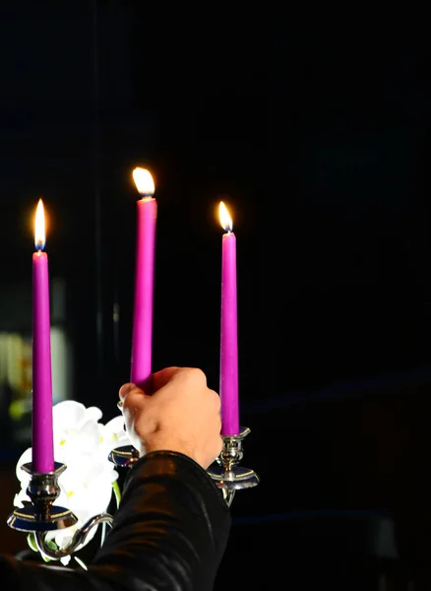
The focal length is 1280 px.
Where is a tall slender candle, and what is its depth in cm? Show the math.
Location: (41, 357)
Opposite edges: (39, 199), (43, 471)
Span in the image = √((43 - 39)² + (471 - 199)²) = 272 px
Physical span ≈ 27.5 cm
Depth = focal length · physical span / span in the image = 1280 · 27.5 / 272 = 129.4 cm
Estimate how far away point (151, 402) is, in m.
1.418
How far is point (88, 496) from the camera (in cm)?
172.3
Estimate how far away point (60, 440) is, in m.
1.711
